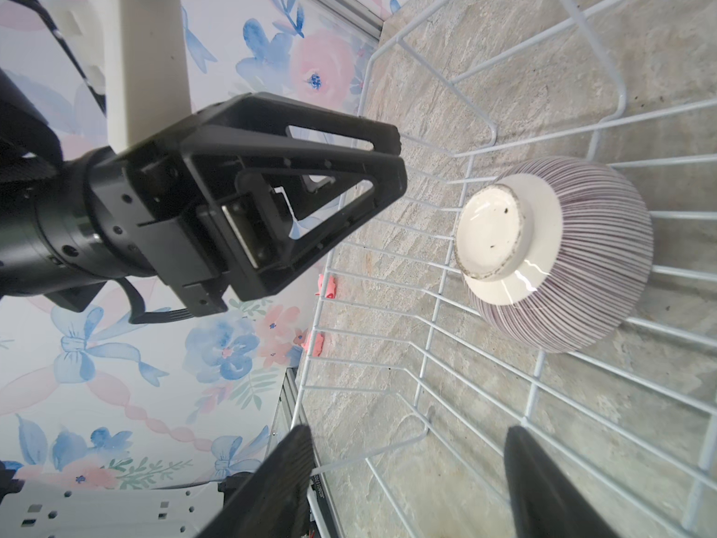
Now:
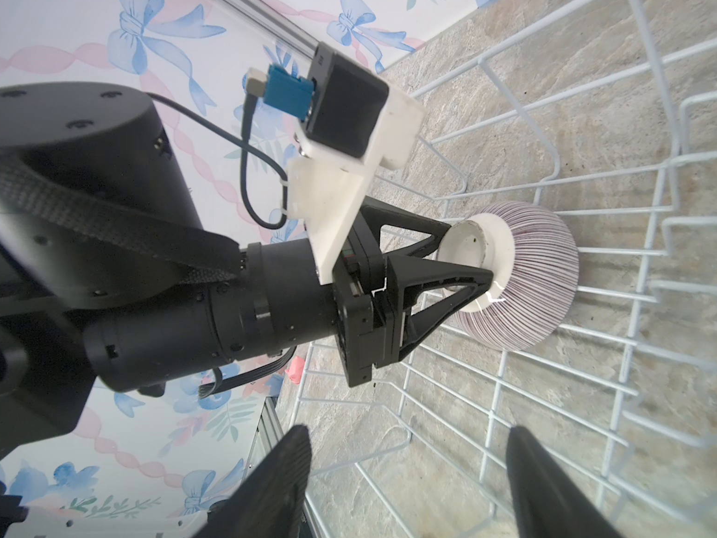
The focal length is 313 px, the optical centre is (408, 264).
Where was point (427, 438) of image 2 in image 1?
[445, 433]
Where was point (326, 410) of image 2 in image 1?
[342, 388]
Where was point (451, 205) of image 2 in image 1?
[477, 162]
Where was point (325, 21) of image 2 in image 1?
out of view
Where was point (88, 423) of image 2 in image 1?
[115, 391]
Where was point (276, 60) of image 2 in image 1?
[279, 6]
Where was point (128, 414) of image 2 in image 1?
[154, 384]
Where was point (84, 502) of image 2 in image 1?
[122, 462]
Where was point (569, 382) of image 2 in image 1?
[630, 389]
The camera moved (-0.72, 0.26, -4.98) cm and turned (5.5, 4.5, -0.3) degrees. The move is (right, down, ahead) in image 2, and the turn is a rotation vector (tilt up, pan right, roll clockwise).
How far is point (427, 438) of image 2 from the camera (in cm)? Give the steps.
Match in image 1: (445, 433)
Lens distortion: small, but non-square pixels can throw off triangulation
Depth by eye ≈ 31.9 cm
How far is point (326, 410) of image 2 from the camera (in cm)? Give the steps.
Match in image 1: (342, 388)
Lens distortion: small, but non-square pixels can throw off triangulation
Depth by eye ≈ 49.5 cm
